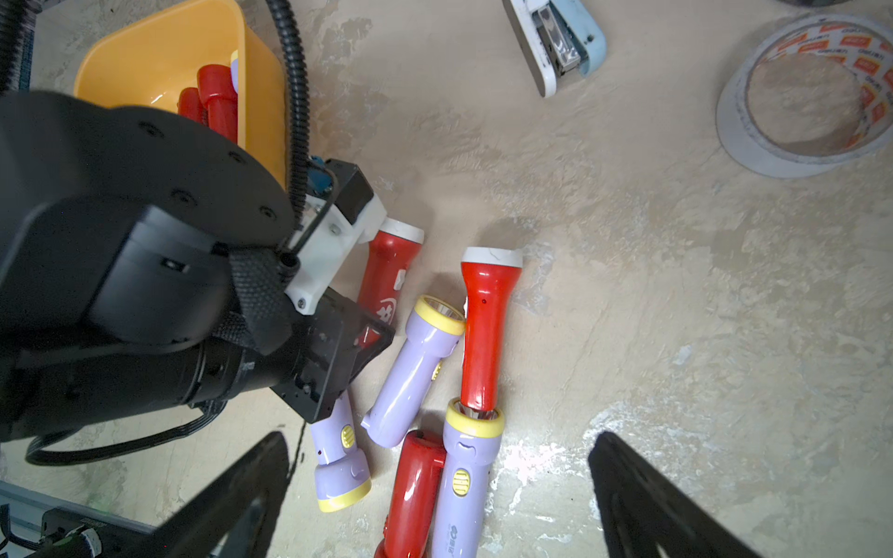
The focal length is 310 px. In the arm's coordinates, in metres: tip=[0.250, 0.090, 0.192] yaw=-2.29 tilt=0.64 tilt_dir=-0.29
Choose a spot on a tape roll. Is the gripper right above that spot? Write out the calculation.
Tape roll: pixel (810, 97)
Where the gripper would land: (506, 363)
Gap right in the picture ≈ 0.214 m
Gap up in the picture ≈ 0.181 m
Picture right, in the arm's axes = (cos(yaw), sin(yaw)) = (cos(-2.29), sin(-2.29)) = (-0.659, -0.752)
Picture up, in the arm's axes = (-sin(yaw), cos(yaw)) = (0.752, -0.659)
Move = gap right · picture right + gap up · picture up = 0.214 · (-0.659, -0.752) + 0.181 · (0.752, -0.659) = (-0.005, -0.280) m
Goal = tip + move = (0.250, 0.090) + (-0.005, -0.280) = (0.245, -0.190) m
Distance to move = √((-0.005)² + (-0.280)²) = 0.280 m
Lined up (within 0.02 m)? 0.280 ≥ 0.02, so no
